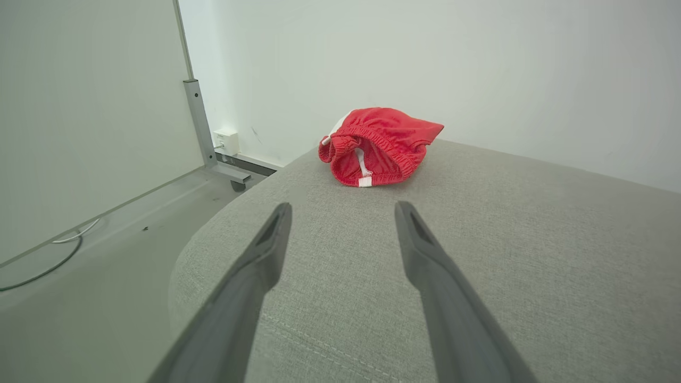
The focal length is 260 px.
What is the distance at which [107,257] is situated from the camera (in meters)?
0.667

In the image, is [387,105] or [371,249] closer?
[371,249]

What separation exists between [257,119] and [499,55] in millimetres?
750

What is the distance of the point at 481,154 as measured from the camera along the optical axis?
0.450 m

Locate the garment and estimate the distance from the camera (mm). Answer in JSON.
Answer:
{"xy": [378, 146], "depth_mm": 318}

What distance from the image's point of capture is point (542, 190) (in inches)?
13.44

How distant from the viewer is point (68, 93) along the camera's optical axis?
553 millimetres

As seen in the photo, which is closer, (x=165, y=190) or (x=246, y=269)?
(x=246, y=269)

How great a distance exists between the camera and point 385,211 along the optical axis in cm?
31.0

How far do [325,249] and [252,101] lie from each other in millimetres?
803

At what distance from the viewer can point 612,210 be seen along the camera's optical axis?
0.308m

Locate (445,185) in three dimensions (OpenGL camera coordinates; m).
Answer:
(0.144, 0.023, -0.350)

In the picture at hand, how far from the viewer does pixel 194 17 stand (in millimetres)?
776

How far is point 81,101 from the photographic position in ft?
1.901

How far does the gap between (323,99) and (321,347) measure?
72.2 centimetres

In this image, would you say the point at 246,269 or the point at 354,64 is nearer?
the point at 246,269

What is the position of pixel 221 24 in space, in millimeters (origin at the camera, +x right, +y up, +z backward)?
(-385, 576, -811)

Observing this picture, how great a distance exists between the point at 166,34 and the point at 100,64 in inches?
8.05
